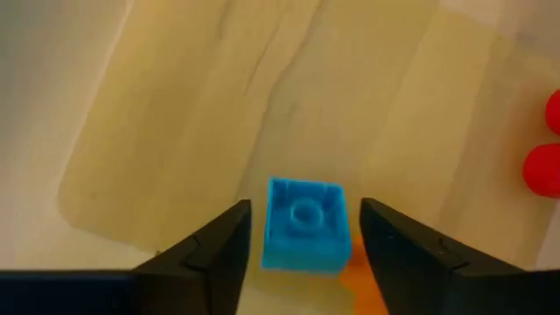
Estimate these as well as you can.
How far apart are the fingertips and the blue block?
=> 1.3 centimetres.
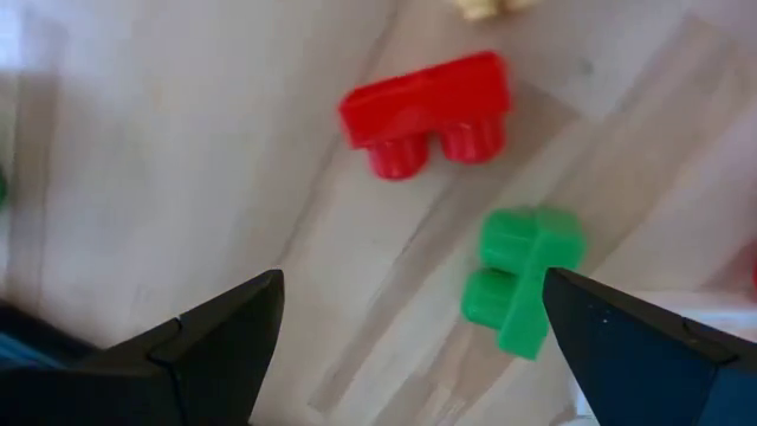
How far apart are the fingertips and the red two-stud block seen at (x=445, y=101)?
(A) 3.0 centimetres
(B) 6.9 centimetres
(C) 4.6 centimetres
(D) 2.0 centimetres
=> B
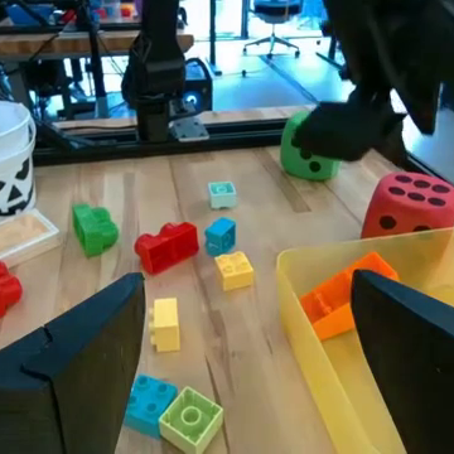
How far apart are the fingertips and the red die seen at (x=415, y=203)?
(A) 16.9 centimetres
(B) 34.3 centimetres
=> B
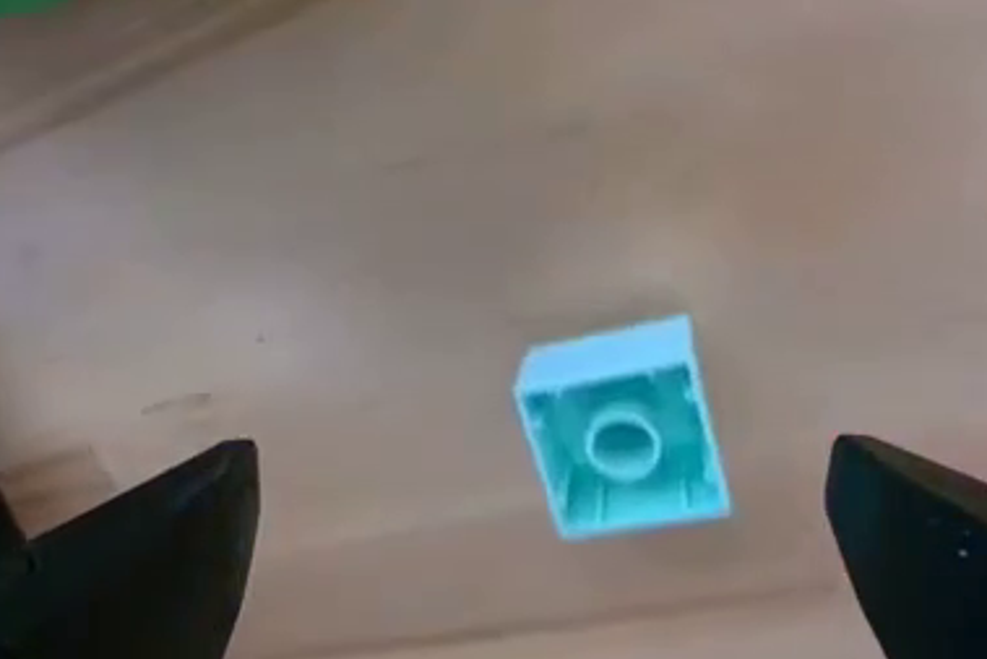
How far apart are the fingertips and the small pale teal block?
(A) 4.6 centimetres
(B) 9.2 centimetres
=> A
